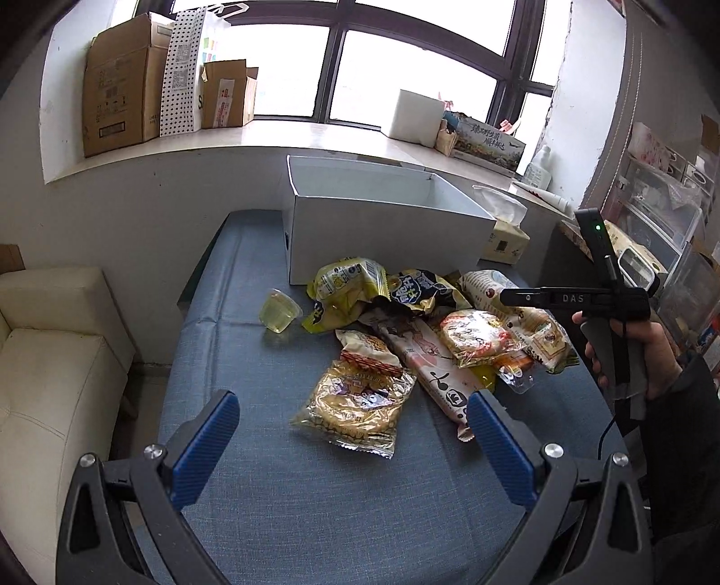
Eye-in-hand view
The camera sees the table near (279, 495) at a depth of 17 centimeters.
In camera coordinates, the spot at (368, 382) has a depth of 24 centimeters.
The empty box near (383, 233) has a depth from the camera of 33 centimeters.
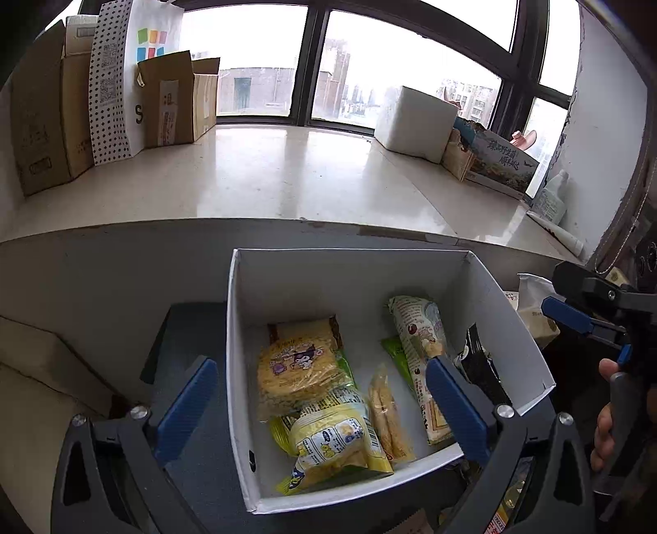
The camera sees the spot at (490, 327) at a depth of 26 centimeters.
In camera coordinates, the spot at (300, 258) has a depth of 24 centimeters.
The Kuromi crisps near (296, 373) has a depth from the camera of 21 centimeters.
